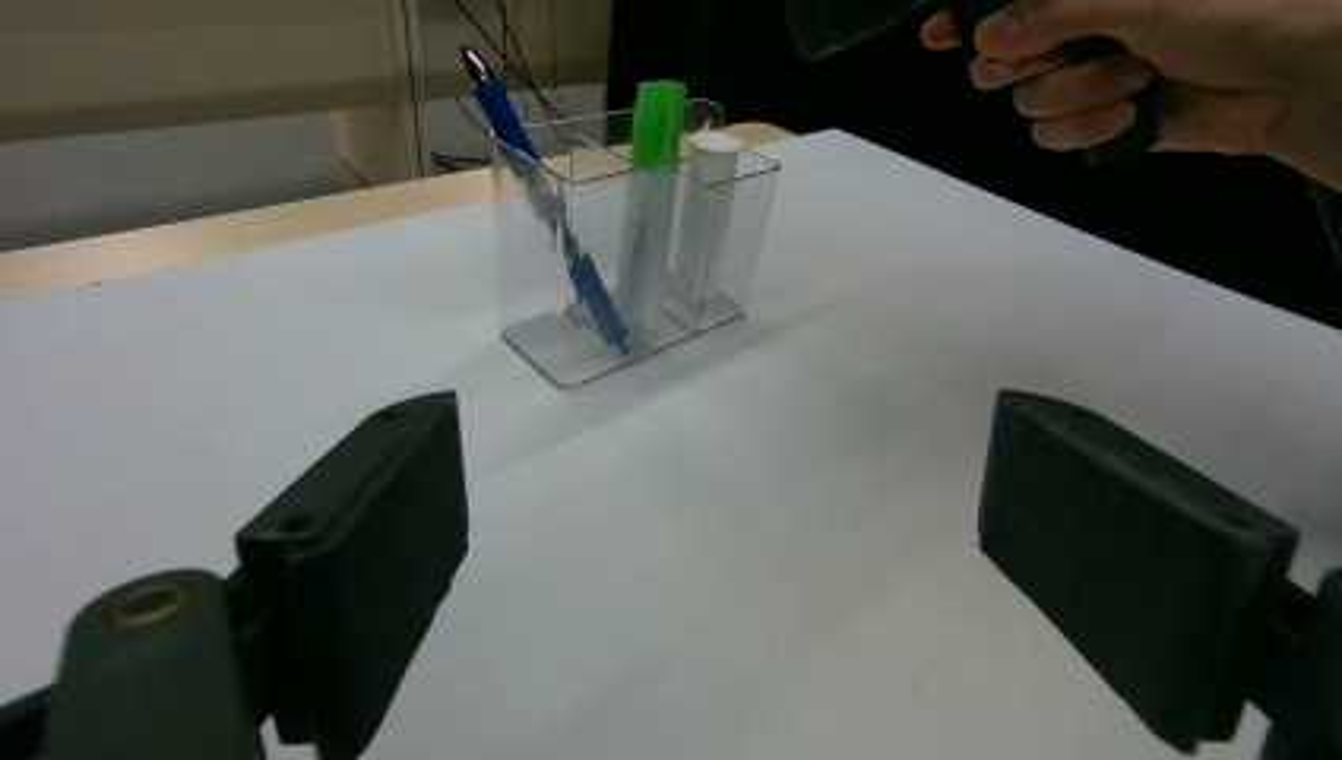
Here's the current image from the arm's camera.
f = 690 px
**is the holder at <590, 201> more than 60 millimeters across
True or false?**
True

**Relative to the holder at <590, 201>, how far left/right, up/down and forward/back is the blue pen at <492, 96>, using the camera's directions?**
Left by 41 millimeters, up by 46 millimeters, forward by 13 millimeters

